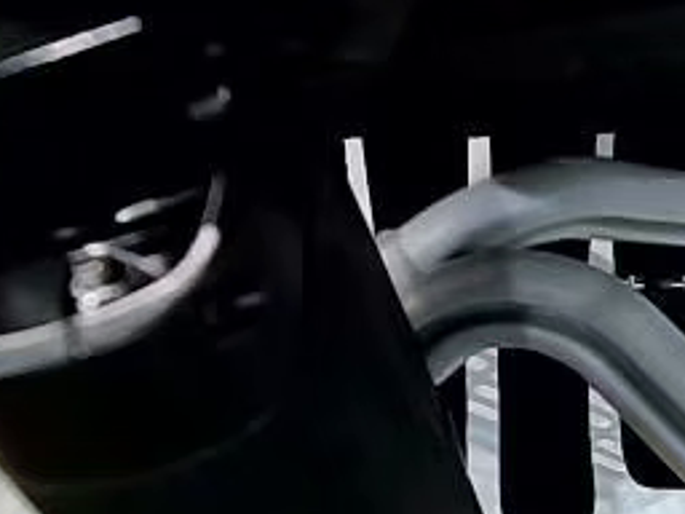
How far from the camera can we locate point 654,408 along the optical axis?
8.0 centimetres

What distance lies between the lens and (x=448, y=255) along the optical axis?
88 millimetres

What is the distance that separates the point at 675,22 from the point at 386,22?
20 mm

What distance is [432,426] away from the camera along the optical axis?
6.1 cm

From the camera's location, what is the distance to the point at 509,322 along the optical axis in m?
0.083

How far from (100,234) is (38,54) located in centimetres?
1.2

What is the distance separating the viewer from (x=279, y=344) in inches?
2.04

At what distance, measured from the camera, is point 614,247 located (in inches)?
4.30

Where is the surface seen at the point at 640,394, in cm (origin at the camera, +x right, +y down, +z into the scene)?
(3.1, 1.4, 8.0)

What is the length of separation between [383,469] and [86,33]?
0.034 metres

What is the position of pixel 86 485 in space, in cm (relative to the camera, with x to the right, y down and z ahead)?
(-1.6, 1.5, 5.4)

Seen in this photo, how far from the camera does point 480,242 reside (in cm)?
8.7

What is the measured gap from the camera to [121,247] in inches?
2.27

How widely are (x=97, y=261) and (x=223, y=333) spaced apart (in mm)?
11

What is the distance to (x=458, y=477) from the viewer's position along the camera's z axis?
0.065 metres

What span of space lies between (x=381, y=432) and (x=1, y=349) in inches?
0.97

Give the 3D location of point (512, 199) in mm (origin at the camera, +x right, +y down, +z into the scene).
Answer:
(18, -6, 88)
